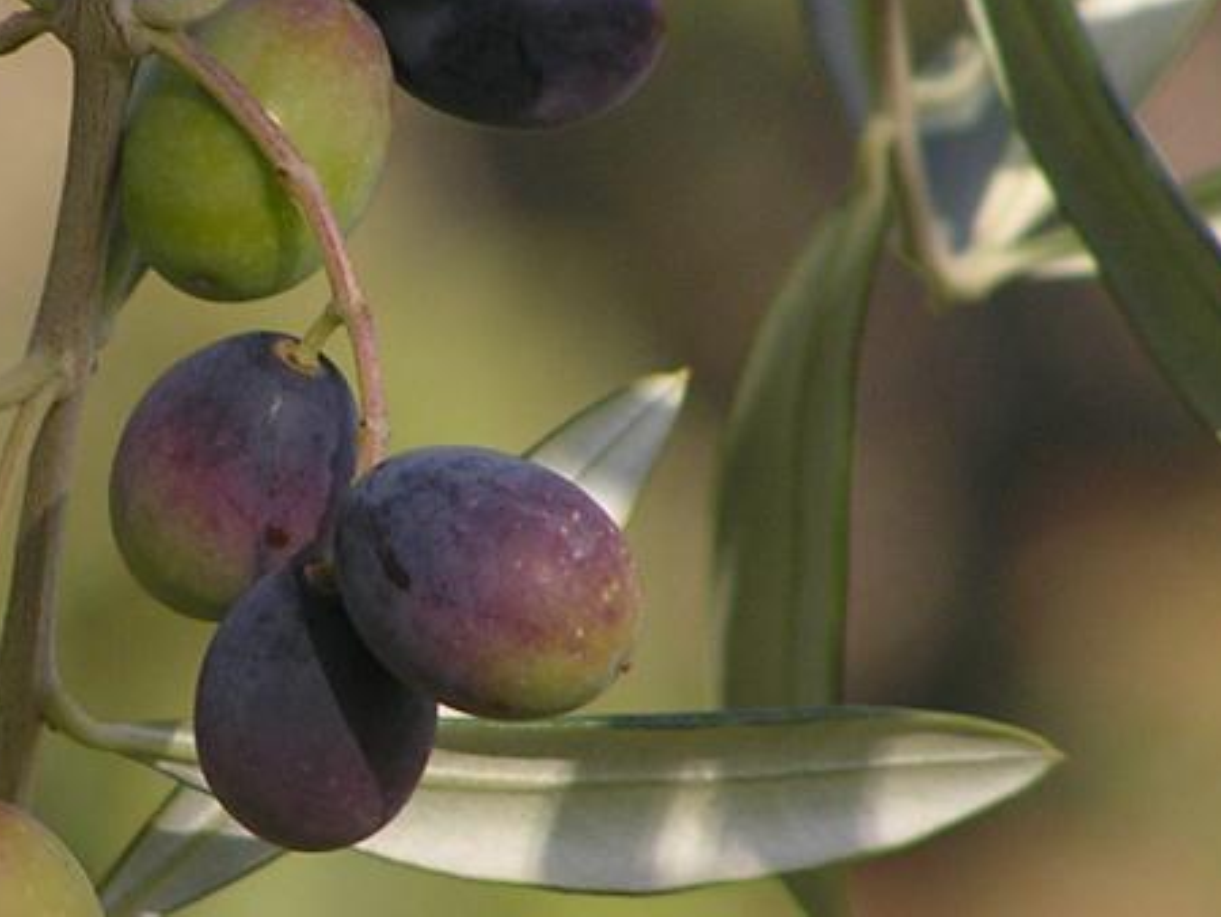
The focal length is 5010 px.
Operator: How far should the jaws open to grab the dark purple olive @ (229,470)?
Robot: 1.3cm
Operator: I'm curious how wide the purple olive @ (487,581) is.
Robot: 1.4cm
Operator: Depth estimate for the dark purple olive @ (229,470), please.
Robot: 30.4cm
Operator: Could you tell me how far apart the olive stem @ (307,210) and the dark purple olive @ (229,470) really are?
Robot: 1.9cm
Operator: In the real world, how long is the olive stem @ (307,210)?
Robot: 2.6cm
